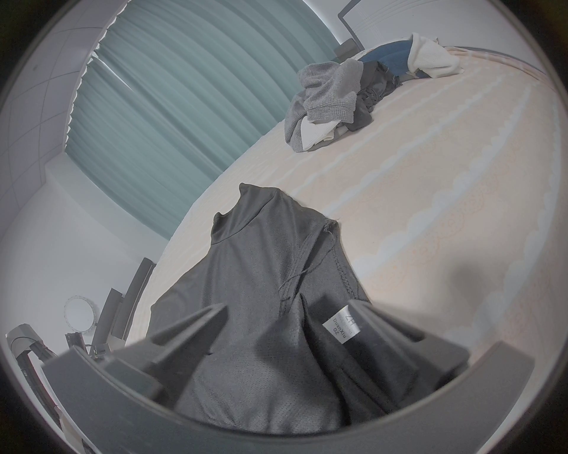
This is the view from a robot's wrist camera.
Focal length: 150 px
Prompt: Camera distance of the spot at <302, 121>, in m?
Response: roughly 0.283 m

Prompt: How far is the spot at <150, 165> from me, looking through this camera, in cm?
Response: roughly 129.5 cm

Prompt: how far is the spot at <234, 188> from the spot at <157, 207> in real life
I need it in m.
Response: roughly 1.932 m

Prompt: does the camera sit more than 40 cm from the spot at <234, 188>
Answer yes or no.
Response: yes

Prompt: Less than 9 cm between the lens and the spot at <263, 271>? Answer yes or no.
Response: no

